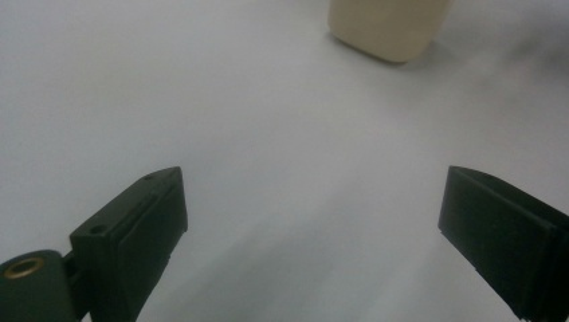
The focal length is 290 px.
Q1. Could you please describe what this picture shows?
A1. A beige object, partly cut off at the top of the view, sits on a plain pale surface, with the dark fingers of a gripper visible at the lower left and right.

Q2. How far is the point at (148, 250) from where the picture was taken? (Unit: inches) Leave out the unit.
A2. 2.6

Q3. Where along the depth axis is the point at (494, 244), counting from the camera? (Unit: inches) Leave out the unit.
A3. 2.9

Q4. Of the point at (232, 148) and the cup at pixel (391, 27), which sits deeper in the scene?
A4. cup at pixel (391, 27)

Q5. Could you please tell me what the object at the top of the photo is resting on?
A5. A plain pale surface.

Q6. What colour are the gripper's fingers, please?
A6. They are very dark, close to black.

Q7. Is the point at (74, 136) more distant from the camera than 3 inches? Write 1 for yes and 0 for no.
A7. 1

